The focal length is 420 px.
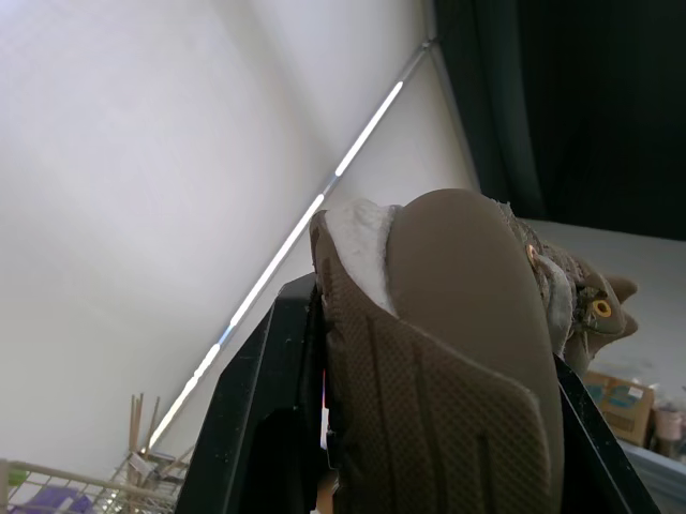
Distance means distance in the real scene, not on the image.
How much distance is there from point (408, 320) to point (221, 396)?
30 millimetres

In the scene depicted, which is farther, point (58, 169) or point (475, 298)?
point (58, 169)

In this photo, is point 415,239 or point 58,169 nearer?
point 415,239

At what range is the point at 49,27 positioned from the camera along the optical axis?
0.762 m

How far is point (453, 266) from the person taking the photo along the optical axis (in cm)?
7.0

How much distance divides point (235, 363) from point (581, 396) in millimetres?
58

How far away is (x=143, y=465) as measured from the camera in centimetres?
69.2

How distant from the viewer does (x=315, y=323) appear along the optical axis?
7.5cm

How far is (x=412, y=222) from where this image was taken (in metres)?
0.080

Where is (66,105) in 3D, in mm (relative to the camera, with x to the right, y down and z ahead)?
(-524, -286, 799)

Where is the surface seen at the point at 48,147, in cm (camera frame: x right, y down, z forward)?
(-55.5, -20.5, 79.4)

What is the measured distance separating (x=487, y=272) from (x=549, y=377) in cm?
1.8

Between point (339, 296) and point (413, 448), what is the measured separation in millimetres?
25

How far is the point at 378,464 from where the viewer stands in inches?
2.39

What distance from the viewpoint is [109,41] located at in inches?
32.23

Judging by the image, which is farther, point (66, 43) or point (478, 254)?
point (66, 43)

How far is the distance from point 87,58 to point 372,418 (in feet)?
3.207

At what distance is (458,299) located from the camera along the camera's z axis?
65 mm

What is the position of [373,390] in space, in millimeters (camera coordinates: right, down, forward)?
(5, 20, 61)

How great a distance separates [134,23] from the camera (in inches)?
32.92
